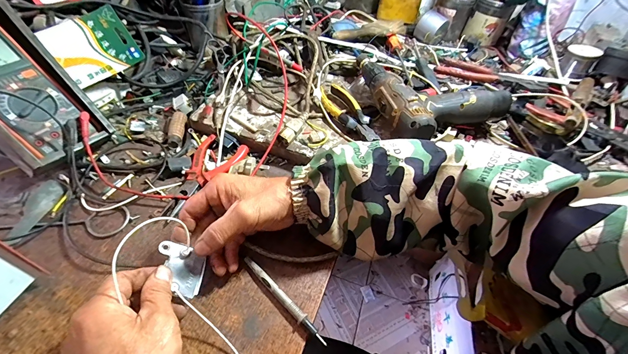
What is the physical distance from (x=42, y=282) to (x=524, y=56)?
36.67 inches

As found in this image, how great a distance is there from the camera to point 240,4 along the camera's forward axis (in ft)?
1.880

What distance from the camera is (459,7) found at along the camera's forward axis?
0.672 meters

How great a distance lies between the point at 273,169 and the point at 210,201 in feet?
0.474

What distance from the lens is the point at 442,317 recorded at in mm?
928

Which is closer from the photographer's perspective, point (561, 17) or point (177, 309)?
point (177, 309)

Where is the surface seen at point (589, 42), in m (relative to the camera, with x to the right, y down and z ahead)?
(0.531, -0.259, 0.544)

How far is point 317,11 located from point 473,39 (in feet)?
1.230

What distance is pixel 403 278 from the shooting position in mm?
1142

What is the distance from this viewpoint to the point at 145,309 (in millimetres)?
227

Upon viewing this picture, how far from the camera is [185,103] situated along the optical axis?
46.5 cm

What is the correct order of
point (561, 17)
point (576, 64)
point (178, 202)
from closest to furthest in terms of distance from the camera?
point (178, 202), point (576, 64), point (561, 17)

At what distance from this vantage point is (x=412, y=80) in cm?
51.6

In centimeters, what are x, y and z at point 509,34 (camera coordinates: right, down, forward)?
(47.4, -34.6, 68.3)

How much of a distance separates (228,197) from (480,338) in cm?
98.7

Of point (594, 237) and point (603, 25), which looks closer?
point (594, 237)

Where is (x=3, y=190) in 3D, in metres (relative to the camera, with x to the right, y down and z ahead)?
(-0.395, 0.017, 0.358)

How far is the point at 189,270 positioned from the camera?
0.931 ft

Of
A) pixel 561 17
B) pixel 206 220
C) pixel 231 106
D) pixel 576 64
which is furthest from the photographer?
pixel 561 17

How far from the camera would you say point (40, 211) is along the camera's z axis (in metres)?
0.340

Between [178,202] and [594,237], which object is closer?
[594,237]

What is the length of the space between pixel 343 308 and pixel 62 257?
0.931 m

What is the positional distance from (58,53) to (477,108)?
2.018ft
